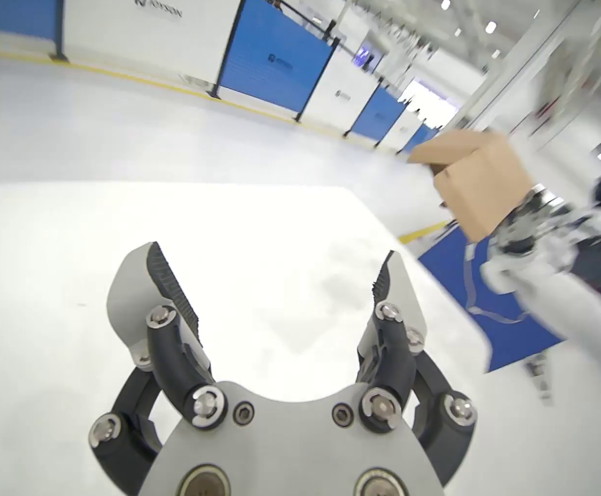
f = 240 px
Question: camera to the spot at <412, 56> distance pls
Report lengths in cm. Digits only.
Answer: 599.1

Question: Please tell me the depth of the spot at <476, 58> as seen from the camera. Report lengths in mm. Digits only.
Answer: 5535

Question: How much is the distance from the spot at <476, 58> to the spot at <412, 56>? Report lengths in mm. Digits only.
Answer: 1518

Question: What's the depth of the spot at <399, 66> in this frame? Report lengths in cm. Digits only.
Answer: 611.1

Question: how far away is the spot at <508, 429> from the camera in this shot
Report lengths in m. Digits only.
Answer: 1.449

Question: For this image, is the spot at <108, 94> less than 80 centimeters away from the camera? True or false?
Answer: False.

